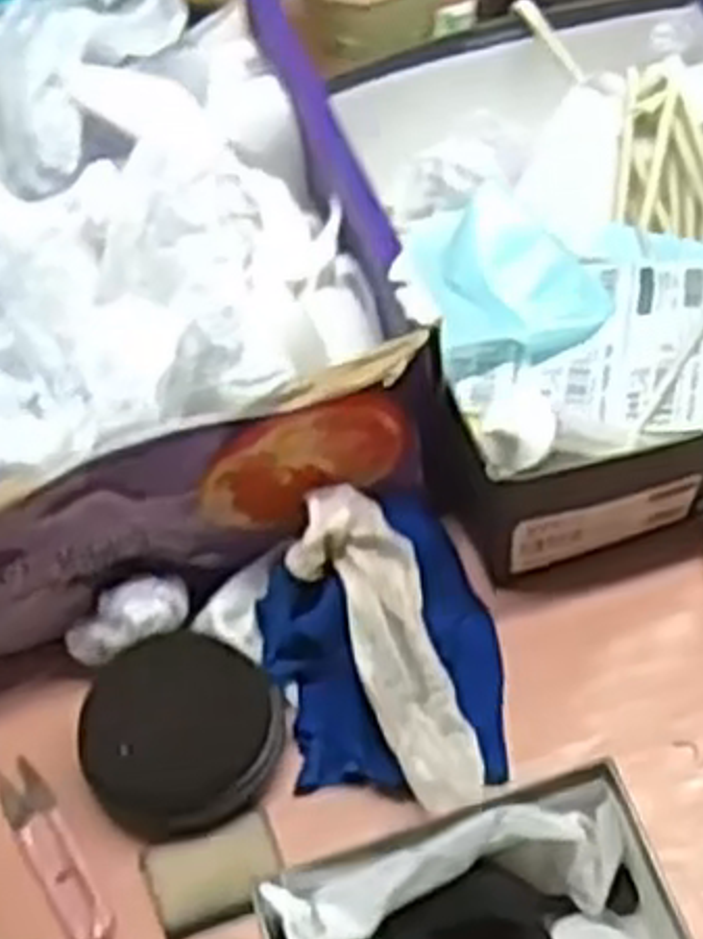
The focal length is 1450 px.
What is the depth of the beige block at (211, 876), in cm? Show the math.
Endpoints: (150, 898), (280, 850)
True size ≈ 6.3 cm
Size in the image = √((280 - 150)² + (898 - 850)²) = 139 px
Distance from the camera = focal length × true size / size in the image = 1450 × 6.3 / 139 = 65.7 cm
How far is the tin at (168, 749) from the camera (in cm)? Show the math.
Endpoints: (182, 629), (182, 839)
True size ≈ 9.9 cm
Size in the image = 839 - 629 = 210 px
Distance from the camera = focal length × true size / size in the image = 1450 × 9.9 / 210 = 68.4 cm
